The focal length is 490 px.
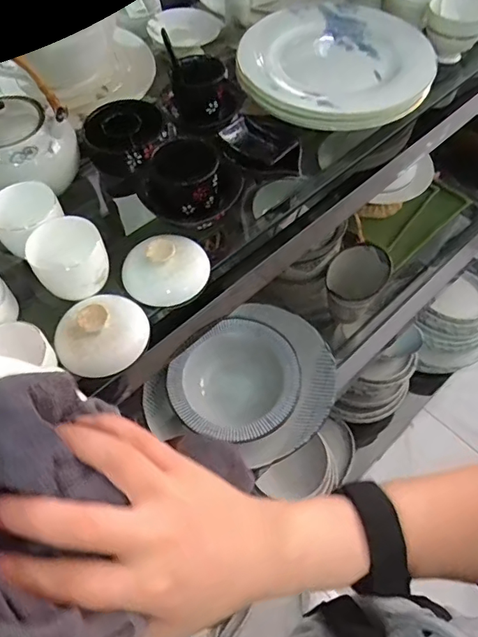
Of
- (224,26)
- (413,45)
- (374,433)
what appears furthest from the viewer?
(374,433)

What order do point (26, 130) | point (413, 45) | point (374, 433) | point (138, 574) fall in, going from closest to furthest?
point (138, 574)
point (26, 130)
point (413, 45)
point (374, 433)

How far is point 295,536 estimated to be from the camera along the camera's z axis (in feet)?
0.889

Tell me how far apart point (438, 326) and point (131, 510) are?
1.159 metres

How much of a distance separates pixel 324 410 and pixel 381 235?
17.55 inches

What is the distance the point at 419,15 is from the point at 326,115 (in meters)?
0.273

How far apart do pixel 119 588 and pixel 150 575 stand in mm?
15

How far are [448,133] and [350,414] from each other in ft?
2.169

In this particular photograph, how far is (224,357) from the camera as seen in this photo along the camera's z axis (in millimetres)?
800

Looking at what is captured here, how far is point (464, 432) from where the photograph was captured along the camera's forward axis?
141.6cm

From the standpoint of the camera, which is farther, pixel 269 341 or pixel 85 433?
pixel 269 341

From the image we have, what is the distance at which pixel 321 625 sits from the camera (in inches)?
17.69

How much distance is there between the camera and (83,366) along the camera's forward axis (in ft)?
1.581

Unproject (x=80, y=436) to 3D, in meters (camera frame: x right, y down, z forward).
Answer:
(-0.079, 0.058, 0.245)

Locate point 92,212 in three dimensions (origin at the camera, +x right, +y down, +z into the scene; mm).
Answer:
(-202, -146, 682)

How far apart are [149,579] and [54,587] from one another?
4.2 cm

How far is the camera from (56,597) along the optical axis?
0.218 m

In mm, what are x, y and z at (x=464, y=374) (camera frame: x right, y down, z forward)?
(662, 164, 1448)

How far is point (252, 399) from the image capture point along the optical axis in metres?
0.789

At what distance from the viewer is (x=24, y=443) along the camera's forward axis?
225 mm

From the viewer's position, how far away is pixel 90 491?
0.776ft

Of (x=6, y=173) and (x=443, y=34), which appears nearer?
(x=6, y=173)

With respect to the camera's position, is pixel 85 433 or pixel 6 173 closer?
pixel 85 433
